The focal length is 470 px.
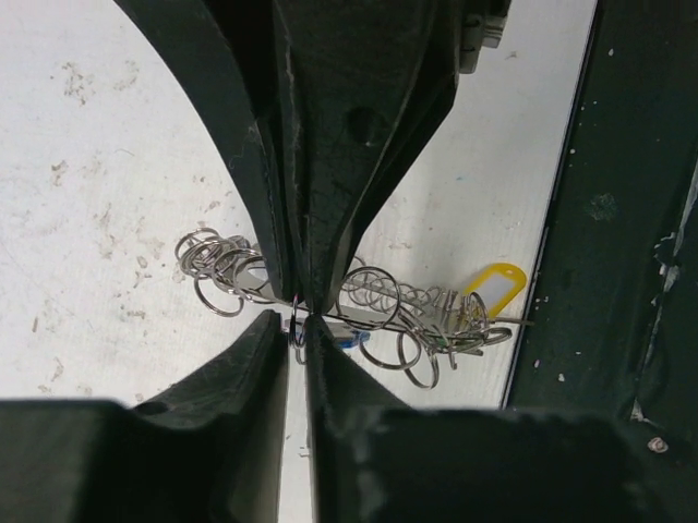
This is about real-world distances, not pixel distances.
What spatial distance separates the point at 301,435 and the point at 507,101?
9.65 inches

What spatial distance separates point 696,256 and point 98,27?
0.424 metres

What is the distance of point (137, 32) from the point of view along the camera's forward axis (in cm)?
34.0

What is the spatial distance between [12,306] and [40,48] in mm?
210

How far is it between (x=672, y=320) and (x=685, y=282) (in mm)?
22

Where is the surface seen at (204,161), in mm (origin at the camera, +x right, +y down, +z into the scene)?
(-102, -70, 327)

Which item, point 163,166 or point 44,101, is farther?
point 44,101

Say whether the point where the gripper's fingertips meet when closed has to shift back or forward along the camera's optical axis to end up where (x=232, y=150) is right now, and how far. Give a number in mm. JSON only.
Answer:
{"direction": "back", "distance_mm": 43}

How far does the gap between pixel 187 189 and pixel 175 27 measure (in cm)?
26.7

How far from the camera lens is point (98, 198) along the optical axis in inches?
13.57

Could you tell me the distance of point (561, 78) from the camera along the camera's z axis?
282mm

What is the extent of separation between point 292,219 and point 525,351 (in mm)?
211

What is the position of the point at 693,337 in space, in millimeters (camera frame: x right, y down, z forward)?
(183, 41, 265)

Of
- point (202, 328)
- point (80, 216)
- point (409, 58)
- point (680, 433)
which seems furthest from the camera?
point (80, 216)

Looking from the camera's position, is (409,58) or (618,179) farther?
(618,179)

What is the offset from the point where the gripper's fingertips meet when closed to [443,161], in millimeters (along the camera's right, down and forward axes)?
(75, -80, 146)

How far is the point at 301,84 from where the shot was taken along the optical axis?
0.082m

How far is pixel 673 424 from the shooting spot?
266 millimetres

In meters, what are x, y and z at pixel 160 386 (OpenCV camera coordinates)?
(-0.137, 0.091, 0.332)

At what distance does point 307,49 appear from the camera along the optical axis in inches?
2.89

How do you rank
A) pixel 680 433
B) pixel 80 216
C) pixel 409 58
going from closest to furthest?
pixel 409 58, pixel 680 433, pixel 80 216

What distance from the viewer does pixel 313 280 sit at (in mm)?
133

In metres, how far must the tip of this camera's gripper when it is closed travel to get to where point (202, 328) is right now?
0.199

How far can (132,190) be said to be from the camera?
338 mm

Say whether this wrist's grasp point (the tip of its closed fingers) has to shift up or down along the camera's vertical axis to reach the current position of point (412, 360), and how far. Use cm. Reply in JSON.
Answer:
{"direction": "down", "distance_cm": 4.2}

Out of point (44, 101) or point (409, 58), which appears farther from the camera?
point (44, 101)

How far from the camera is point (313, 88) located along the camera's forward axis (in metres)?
0.082
